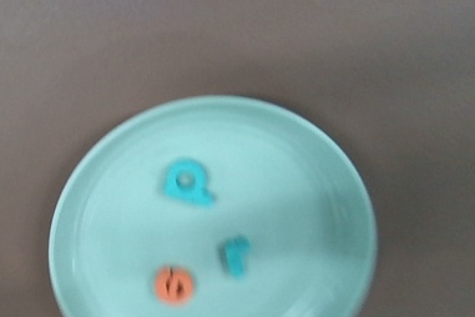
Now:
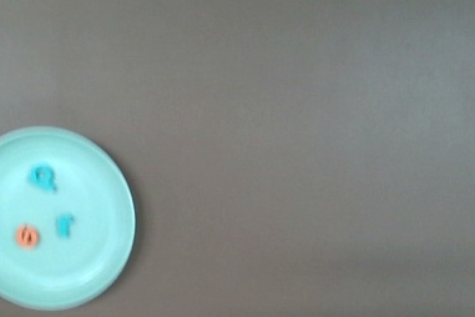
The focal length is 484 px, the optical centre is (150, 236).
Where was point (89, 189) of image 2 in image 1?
[274, 189]
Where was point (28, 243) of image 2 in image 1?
[176, 297]
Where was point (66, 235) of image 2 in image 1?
[240, 272]
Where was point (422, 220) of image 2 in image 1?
out of view
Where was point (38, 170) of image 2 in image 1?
[178, 173]
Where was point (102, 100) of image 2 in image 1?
[285, 16]
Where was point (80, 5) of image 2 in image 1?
out of view
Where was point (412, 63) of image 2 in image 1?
out of view
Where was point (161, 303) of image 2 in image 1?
out of view
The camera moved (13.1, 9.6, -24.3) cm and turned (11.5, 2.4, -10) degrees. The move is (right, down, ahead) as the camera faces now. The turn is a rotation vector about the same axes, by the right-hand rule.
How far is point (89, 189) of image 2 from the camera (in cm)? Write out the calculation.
In image 1: (274, 189)
Lens distortion: small
Corrected for the turn = (274, 189) rotated by (-11.5, -2.4, 10) degrees = (251, 306)
Parallax in x = 251 - 89 = 162 px
Pixels from centre = 251 - 150 = 101 px
Depth = (focal length × move right - pixels from centre × move ahead) / parallax = (484 × 13.1 - 101 × (-24.3)) / 162 = (6340.4 - (-2454.3)) / 162 = 8794.7 / 162 = 54.3 cm
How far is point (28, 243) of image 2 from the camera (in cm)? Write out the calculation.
In image 1: (176, 297)
Lens distortion: small
Corrected for the turn = (176, 297) rotated by (-11.5, -2.4, 10) degrees = (136, 401)
Parallax in y = 401 - 243 = 158 px
Pixels from centre = 401 - 236 = 165 px
Depth = (focal length × move down - pixels from centre × move ahead) / parallax = (484 × 9.6 - 165 × (-24.3)) / 158 = (4646.4 - (-4009.5)) / 158 = 8655.9 / 158 = 54.8 cm
